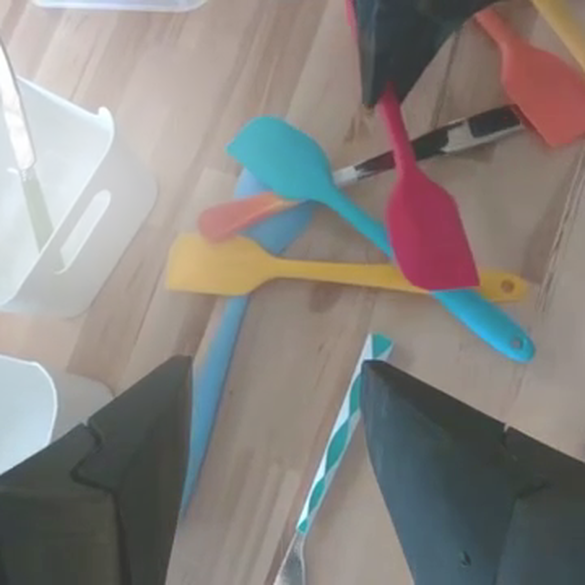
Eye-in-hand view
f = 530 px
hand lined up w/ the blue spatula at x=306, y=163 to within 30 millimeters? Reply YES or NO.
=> NO
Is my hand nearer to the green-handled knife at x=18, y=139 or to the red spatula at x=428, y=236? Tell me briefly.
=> The red spatula is nearest.
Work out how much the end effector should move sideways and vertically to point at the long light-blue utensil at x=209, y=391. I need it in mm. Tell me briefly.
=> 21 millimeters left and 110 millimeters down.
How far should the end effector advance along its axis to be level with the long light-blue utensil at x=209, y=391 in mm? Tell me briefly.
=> 190 millimeters more.
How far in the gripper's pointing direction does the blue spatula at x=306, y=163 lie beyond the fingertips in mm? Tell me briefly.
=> 227 millimeters along the approach axis.
